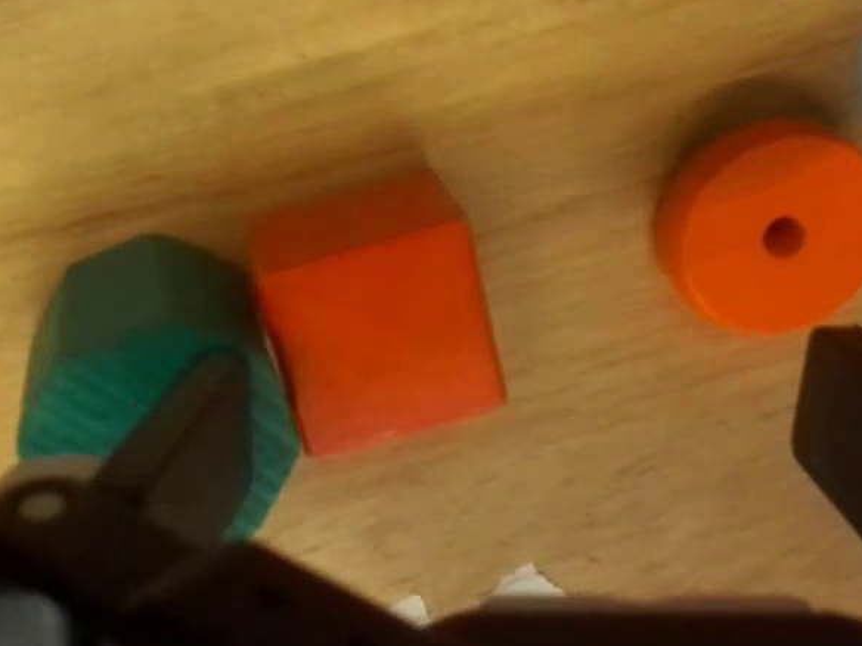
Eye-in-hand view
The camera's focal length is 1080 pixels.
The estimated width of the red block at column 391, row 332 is 0.031 m.
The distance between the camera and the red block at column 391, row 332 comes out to 0.157 m.
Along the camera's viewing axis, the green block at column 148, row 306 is 0.154 m out.
